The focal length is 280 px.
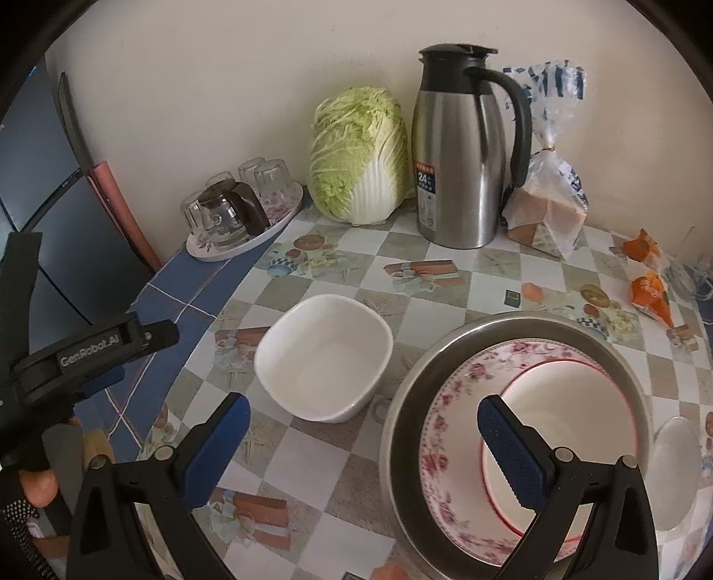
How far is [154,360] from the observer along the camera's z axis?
32.7 cm

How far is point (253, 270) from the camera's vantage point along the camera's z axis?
1.319 feet

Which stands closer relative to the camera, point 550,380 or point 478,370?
point 550,380

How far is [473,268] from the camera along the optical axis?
1.092ft

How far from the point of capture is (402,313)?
0.307 meters

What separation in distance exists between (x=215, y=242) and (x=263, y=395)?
335mm

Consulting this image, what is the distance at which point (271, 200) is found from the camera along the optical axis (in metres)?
0.504

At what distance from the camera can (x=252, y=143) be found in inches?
20.06

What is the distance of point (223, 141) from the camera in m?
0.521

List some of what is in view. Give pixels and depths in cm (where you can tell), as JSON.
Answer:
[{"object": "small white bowl", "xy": [678, 469]}, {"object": "floral plate", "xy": [450, 446], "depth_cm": 18.1}, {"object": "steel thermos jug", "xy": [464, 156], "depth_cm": 26.8}, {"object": "metal basin", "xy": [403, 402], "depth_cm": 19.1}, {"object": "white square bowl", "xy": [323, 364], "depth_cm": 27.7}, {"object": "red-rimmed white bowl", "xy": [575, 415]}]

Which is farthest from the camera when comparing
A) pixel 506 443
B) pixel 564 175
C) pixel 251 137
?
pixel 251 137

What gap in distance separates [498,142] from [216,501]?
0.506 metres

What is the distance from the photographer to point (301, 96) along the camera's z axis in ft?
1.285

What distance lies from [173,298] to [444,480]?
49.0 centimetres

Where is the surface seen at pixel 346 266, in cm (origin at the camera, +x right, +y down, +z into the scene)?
(-2.1, -6.5, 37.2)

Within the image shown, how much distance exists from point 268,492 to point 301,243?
353 millimetres

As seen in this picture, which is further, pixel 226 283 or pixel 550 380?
pixel 226 283

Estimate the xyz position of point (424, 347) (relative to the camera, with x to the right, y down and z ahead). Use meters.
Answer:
(0.065, 0.034, 0.276)
